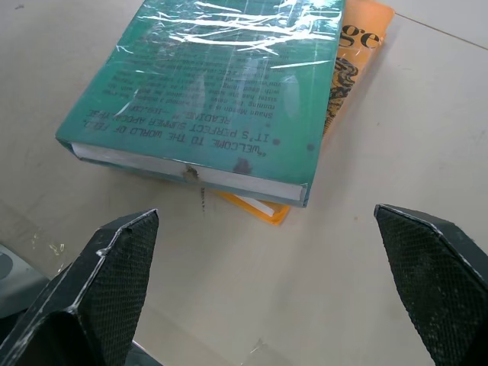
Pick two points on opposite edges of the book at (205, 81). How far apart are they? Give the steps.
Real size ≈ 13.7 cm
Edge pixels: (105, 63), (326, 104)
Apparent size = √((326 − 105)² + (104 − 63)²) = 225 px
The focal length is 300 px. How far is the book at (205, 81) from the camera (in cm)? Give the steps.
Distance from the camera = focal length × real size ÷ apparent size = 300 × 13.7 ÷ 225 = 18.3 cm
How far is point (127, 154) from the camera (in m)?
0.161
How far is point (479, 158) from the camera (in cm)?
19.7
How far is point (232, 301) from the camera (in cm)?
16.1
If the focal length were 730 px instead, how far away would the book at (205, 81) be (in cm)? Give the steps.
Distance from the camera = focal length × real size ÷ apparent size = 730 × 13.7 ÷ 225 = 44.4 cm
